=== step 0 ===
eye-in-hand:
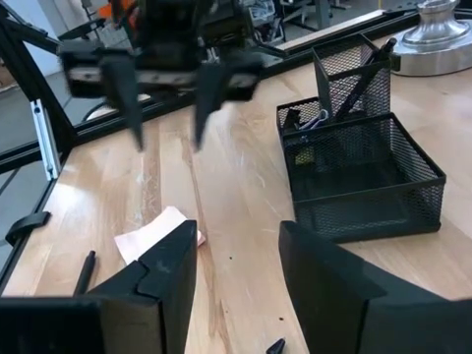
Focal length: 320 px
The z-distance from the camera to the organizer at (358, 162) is 34 cm.
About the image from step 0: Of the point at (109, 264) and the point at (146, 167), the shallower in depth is the point at (109, 264).
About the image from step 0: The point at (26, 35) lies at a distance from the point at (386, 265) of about 59 cm.
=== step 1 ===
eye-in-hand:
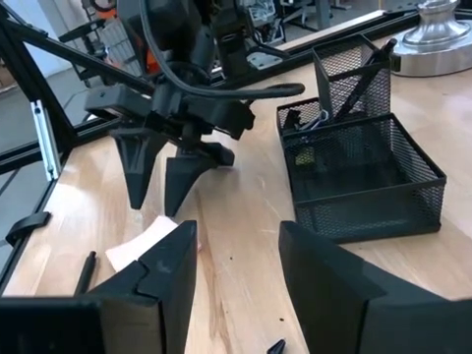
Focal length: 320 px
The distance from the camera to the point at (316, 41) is 66 cm.
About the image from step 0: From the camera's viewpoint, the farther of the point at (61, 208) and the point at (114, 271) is the point at (61, 208).
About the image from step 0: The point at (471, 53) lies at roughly 44 cm from the camera.
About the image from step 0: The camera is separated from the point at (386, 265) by 24 cm.
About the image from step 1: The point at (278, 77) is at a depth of 61 cm.
